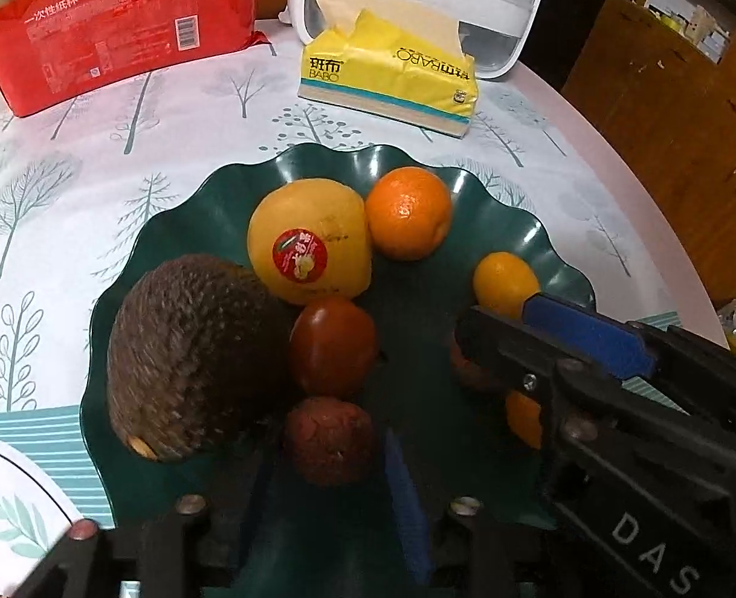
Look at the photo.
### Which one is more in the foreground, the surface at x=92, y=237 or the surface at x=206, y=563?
the surface at x=206, y=563

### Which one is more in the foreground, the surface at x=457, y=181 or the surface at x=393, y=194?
the surface at x=393, y=194

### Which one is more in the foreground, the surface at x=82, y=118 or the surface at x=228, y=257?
the surface at x=228, y=257

